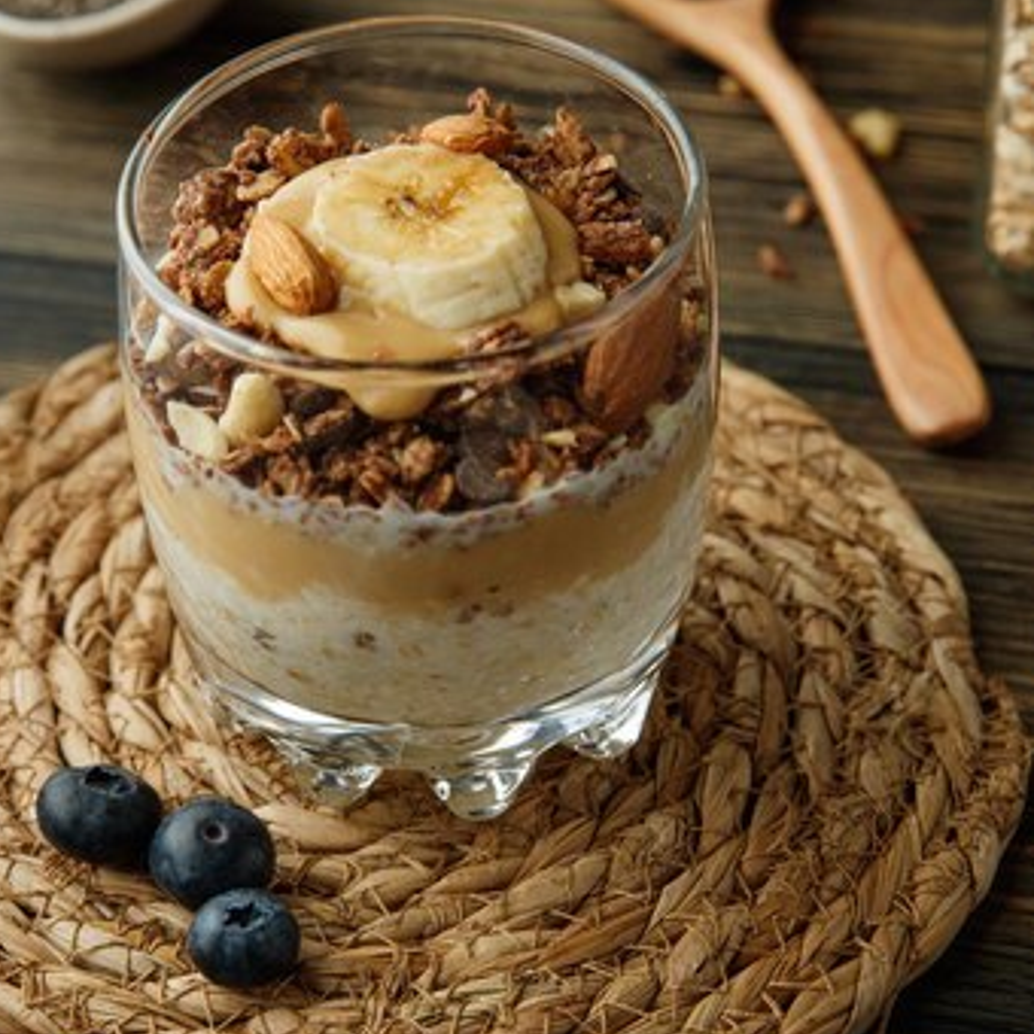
length estimate for the banana slice: 0.034 meters
width of the glass cup at [405, 573] in scene: 0.081 meters
farther one between the glass cup at [405, 573] and the wooden spoon: the wooden spoon
